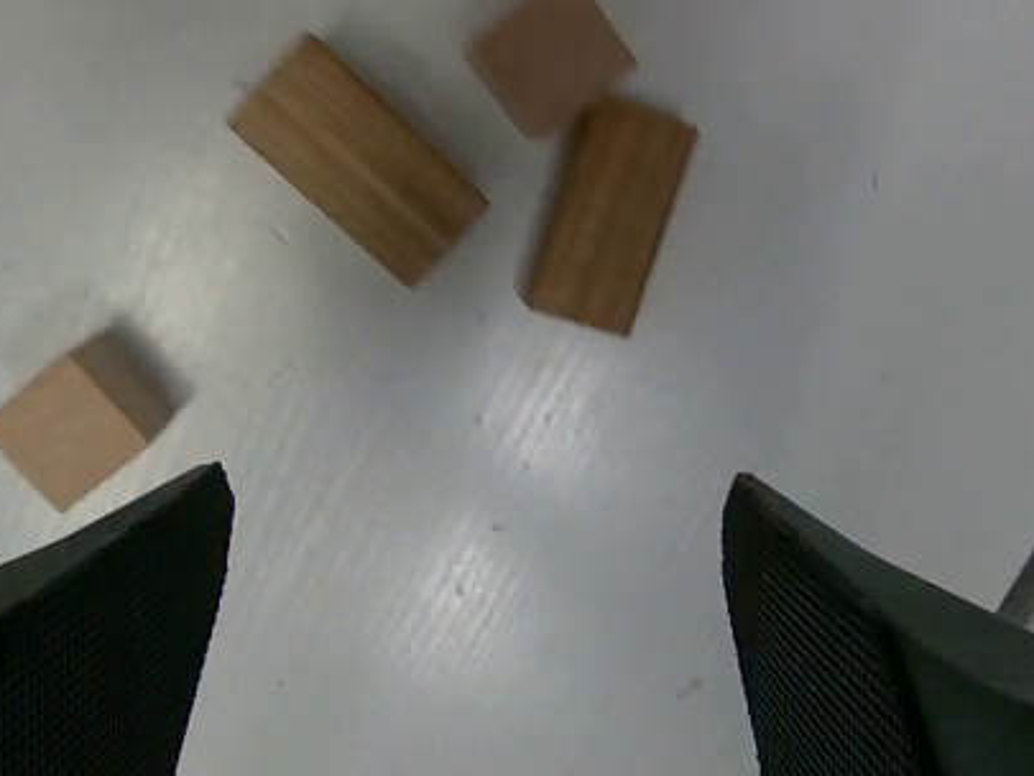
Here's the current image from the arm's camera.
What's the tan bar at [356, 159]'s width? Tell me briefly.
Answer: The estimated width of the tan bar at [356, 159] is 2.9 cm.
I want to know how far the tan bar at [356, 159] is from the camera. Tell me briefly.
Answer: Along the camera's viewing axis, the tan bar at [356, 159] is 24.0 cm out.
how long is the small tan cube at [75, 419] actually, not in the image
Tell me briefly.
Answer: Measured along its longest side, the small tan cube at [75, 419] is about 4.6 cm.
